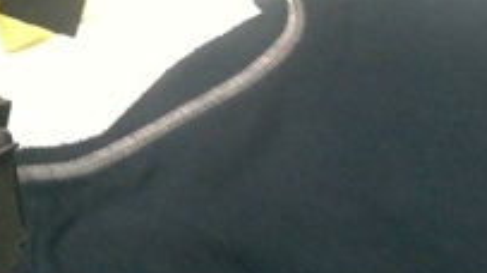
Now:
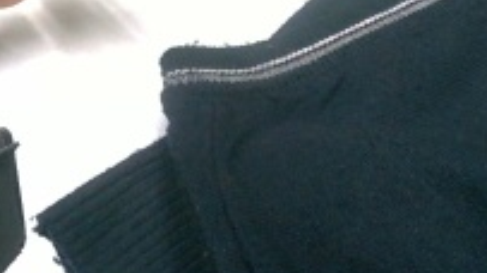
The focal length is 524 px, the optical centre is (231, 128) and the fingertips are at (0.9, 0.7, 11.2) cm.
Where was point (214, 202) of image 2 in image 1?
out of view
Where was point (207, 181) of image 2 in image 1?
[26, 270]
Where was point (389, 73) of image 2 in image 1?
[194, 155]
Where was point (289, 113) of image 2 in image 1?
[104, 200]
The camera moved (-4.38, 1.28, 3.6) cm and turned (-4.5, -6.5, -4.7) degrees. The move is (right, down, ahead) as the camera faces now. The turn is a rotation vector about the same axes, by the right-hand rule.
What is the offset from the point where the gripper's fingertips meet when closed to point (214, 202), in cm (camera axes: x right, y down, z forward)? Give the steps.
Same point in image 1: out of view, so can't triangulate
Depth ~ 13.9 cm
Right of the camera = (x - centre x) * depth / focal length = (214 - 231) * 13.9 / 524 = -0.5 cm
Down from the camera = (y - centre y) * depth / focal length = (202 - 128) * 13.9 / 524 = 2.0 cm
Offset = (right, down, depth) - fingertips = (-0.5, 2.0, 13.9) - (0.9, 0.7, 11.2) = (-1.4, 1.3, 2.7) cm
Between the fingers? no
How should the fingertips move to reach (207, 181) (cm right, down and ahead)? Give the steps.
Same point in image 1: (26, 270)
Lens distortion: small
Corrected for the turn = (26, 270) rotated by (4.5, 6.5, 4.7) degrees = (86, 208)
Shift in x = 86 - 207 = -121 px
Pixels from centre = 86 - 231 = -145 px
Depth = (focal length * move right - pixels from centre * move ahead) / shift = (524 * (-4.38) - (-145) * 3.6) / (-121) = (-2295.12 - (-522)) / (-121) = -1773.12 / (-121) = 14.7 cm
Right of the camera = (x - centre x) * depth / focal length = (207 - 231) * 14.7 / 524 = -0.7 cm
Down from the camera = (y - centre y) * depth / focal length = (181 - 128) * 14.7 / 524 = 1.5 cm
Offset = (right, down, depth) - fingertips = (-0.7, 1.5, 14.7) - (0.9, 0.7, 11.2) = (-1.6, 0.8, 3.5) cm
Between the fingers? no
